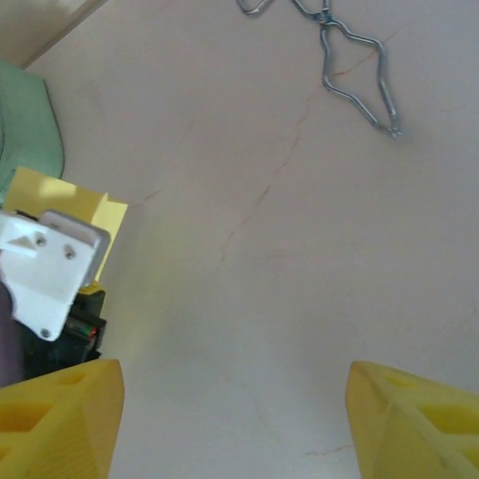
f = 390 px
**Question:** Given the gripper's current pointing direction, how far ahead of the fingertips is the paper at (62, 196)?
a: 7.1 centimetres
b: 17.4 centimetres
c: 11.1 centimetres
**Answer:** b: 17.4 centimetres

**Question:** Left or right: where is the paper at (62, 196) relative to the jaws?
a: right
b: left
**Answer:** b: left

